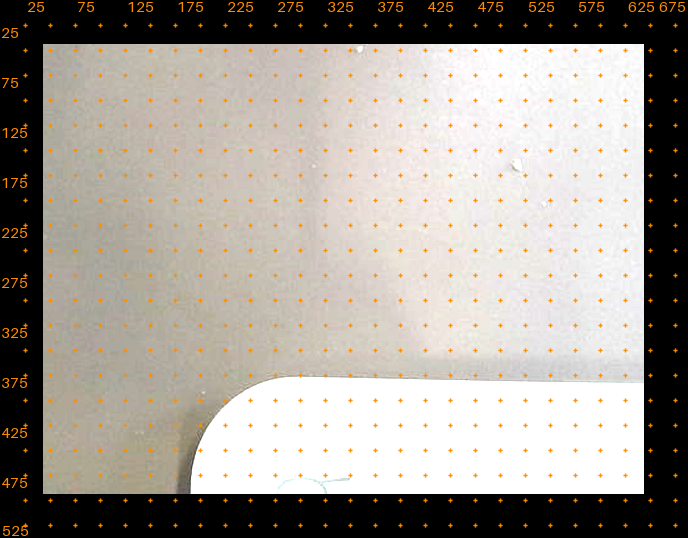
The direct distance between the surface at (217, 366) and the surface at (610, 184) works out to 18 centimeters.
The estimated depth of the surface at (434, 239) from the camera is 24 centimeters.
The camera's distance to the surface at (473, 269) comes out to 24 centimeters.
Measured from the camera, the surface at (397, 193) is 24 centimeters away.
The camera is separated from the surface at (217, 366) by 22 centimeters.
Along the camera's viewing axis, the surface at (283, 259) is 23 centimeters out.
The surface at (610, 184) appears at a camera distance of 25 centimeters.
